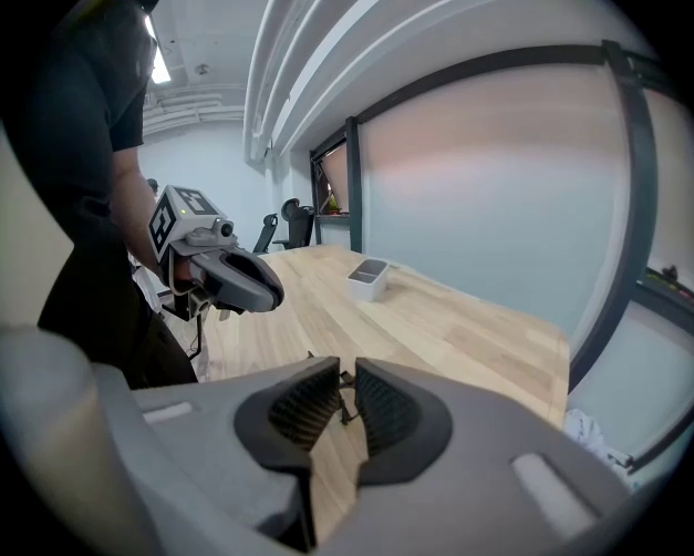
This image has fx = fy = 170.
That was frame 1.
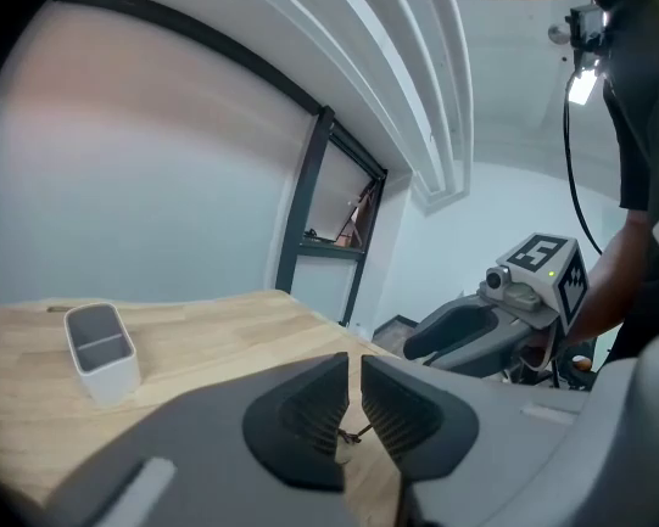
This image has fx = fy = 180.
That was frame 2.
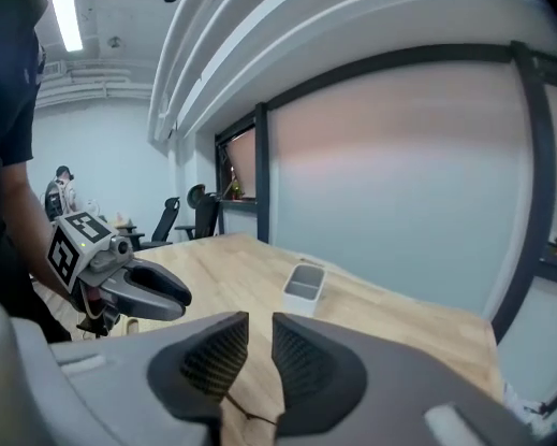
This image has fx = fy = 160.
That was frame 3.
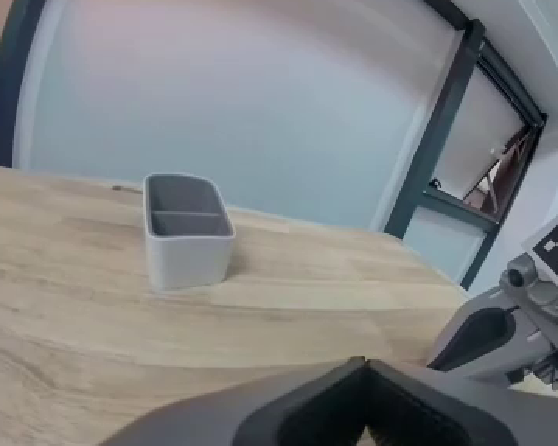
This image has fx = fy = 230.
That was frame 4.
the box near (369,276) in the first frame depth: 52 cm
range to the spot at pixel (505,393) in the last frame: 4 cm
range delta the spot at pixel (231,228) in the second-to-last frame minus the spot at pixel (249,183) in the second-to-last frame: 35 cm
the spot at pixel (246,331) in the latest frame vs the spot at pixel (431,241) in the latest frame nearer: the spot at pixel (246,331) in the latest frame
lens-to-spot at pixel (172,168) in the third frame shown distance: 216 cm
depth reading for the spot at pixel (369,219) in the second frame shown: 185 cm
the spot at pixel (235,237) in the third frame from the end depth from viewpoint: 93 cm
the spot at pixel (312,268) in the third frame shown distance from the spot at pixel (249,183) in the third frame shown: 147 cm
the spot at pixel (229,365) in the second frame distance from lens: 30 cm
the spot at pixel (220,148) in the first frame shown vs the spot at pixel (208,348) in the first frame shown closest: the spot at pixel (208,348) in the first frame shown
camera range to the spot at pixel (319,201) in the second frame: 148 cm
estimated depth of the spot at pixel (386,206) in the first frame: 120 cm
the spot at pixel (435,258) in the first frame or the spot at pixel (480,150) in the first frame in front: the spot at pixel (480,150) in the first frame
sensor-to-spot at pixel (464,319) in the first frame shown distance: 37 cm
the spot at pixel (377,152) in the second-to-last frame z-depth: 79 cm
